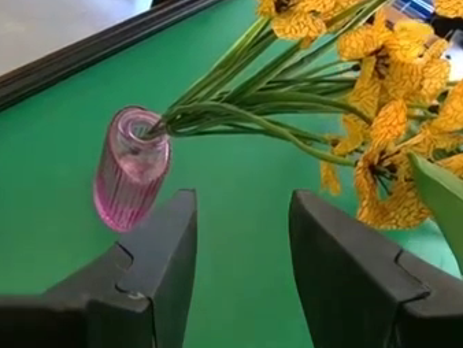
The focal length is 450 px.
| the small pink vase left-right relation to gripper | left |
| TCP to the small pink vase along tool axis (millimeters) | 173 |
